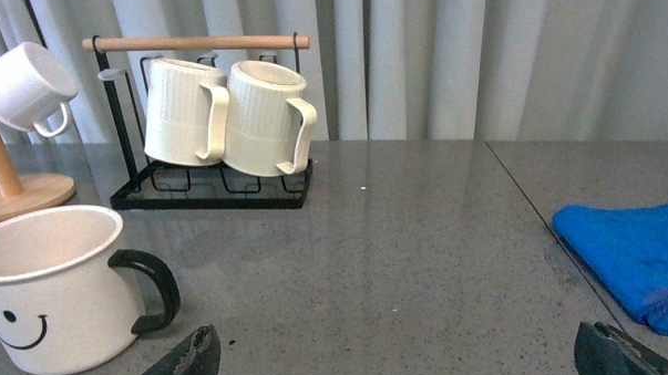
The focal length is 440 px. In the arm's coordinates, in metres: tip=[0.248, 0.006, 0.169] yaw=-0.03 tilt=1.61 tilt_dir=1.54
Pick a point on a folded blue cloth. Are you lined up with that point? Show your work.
Folded blue cloth: pixel (641, 254)
Where the gripper would land if it went straight down: below the picture
Gap right in the picture ≈ 0.239 m
Gap up in the picture ≈ 0.249 m
Picture right, in the arm's axes = (cos(yaw), sin(yaw)) = (cos(-0.03), sin(-0.03)) = (1.000, -0.030)
Picture up, in the arm's axes = (-sin(yaw), cos(yaw)) = (0.030, 1.000)
Move = gap right · picture right + gap up · picture up = 0.239 · (1.000, -0.030) + 0.249 · (0.030, 1.000) = (0.246, 0.242) m
Goal = tip + move = (0.248, 0.006) + (0.246, 0.242) = (0.494, 0.248) m
Distance to move = √(0.246² + 0.242²) = 0.345 m
Lined up (within 0.02 m)? 0.345 ≥ 0.02, so no
